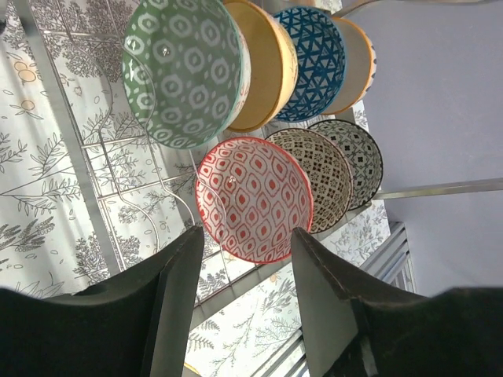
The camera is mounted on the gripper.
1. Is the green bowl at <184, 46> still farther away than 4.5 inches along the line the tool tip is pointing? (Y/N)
Y
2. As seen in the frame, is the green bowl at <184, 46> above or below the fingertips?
above
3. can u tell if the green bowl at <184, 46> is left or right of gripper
left
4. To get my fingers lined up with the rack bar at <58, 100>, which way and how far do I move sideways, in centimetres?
left by 16.3
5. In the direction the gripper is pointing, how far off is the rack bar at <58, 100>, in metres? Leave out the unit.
0.147
